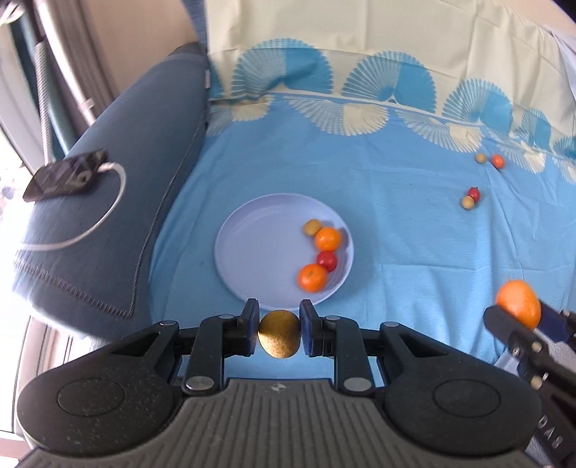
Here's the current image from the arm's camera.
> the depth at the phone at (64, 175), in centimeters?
It's roughly 27.0cm from the lens.
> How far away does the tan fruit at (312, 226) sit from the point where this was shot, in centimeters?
39.0cm from the camera.
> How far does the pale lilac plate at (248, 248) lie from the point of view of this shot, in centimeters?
38.7cm.
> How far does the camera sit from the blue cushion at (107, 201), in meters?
About 0.281m.
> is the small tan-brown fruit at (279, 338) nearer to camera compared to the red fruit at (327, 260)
Yes.
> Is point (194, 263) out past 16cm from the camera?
Yes.
